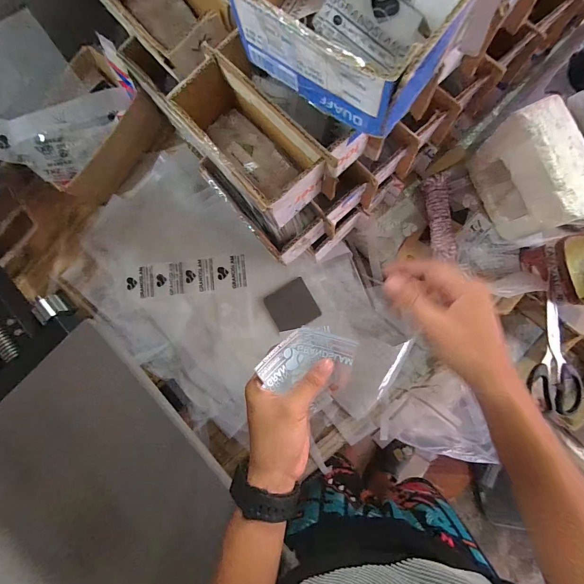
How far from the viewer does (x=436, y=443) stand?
851 millimetres

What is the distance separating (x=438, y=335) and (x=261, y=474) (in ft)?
0.646

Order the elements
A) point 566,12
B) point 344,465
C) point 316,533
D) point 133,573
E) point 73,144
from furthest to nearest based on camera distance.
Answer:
point 344,465 → point 73,144 → point 316,533 → point 133,573 → point 566,12

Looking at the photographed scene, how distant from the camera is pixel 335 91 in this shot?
26.6 centimetres

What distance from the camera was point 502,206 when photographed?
1.565 ft

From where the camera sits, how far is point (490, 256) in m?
0.515

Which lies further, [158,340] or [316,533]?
[158,340]

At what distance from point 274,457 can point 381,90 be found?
305mm

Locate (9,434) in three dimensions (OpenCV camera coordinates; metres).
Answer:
(-0.414, 0.209, 0.493)

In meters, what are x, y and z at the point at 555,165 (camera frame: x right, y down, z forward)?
(0.289, -0.138, 0.369)

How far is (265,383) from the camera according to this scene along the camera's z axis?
0.331 m

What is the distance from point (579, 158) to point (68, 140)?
0.736 metres

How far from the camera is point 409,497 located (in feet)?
2.099

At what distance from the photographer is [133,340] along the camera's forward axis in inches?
23.48

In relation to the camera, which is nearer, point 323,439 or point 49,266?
point 323,439

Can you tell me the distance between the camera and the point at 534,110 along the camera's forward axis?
0.381 m

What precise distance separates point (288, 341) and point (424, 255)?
0.293 meters

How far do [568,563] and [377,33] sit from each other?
0.446 metres

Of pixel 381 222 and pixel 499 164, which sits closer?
pixel 499 164

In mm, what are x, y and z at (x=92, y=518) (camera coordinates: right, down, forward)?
(-289, 329, 488)

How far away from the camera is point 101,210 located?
62.9 cm

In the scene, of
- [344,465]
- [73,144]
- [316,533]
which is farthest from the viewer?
[344,465]

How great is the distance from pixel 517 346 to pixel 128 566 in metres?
0.627
